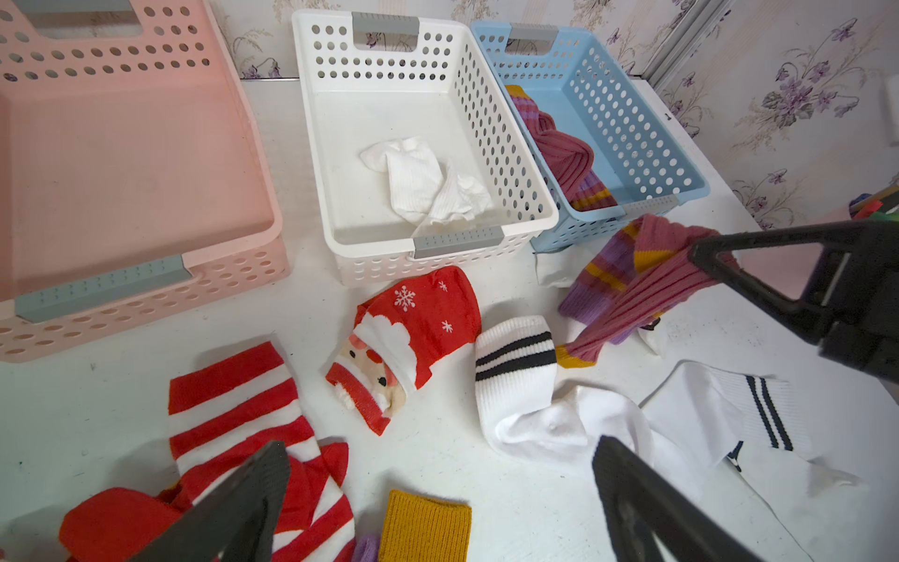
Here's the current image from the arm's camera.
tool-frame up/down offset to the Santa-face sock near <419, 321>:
Down 8.1cm.
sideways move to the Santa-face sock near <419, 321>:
Left 2.3cm.
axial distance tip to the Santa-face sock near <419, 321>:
18.5cm.
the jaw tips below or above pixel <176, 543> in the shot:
Above.
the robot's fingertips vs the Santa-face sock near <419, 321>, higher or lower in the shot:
Lower.
